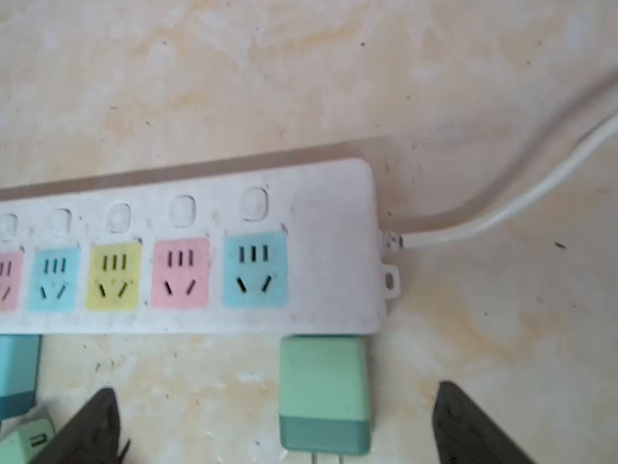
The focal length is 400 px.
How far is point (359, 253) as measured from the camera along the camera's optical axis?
7.67 inches

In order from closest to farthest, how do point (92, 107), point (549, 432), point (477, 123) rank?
point (549, 432) → point (477, 123) → point (92, 107)

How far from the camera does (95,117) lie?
275mm

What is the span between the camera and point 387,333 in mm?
217

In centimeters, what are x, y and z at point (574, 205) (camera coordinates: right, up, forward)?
(12.8, 1.4, 20.8)

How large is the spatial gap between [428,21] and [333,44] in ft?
0.187

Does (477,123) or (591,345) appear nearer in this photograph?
(591,345)

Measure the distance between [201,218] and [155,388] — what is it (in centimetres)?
10.1

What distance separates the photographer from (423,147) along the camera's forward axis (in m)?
0.225

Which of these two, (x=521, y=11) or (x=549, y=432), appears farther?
(x=521, y=11)

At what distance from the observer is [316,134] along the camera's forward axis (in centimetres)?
23.9

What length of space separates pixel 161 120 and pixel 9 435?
19.8 centimetres

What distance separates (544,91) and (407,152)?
0.075 m

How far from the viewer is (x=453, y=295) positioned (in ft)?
0.699

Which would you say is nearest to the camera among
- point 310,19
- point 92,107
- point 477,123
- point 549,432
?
point 549,432

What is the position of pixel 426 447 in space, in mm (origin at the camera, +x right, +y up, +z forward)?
(54, -94, 207)

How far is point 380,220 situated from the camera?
224mm

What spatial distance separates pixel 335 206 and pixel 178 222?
0.086 m

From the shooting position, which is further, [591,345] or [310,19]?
[310,19]

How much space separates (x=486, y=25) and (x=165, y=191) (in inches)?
8.02

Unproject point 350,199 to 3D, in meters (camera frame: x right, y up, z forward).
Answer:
(0.020, 0.016, 0.198)

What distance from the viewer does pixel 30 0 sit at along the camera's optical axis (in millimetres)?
309

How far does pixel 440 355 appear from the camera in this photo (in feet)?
0.692
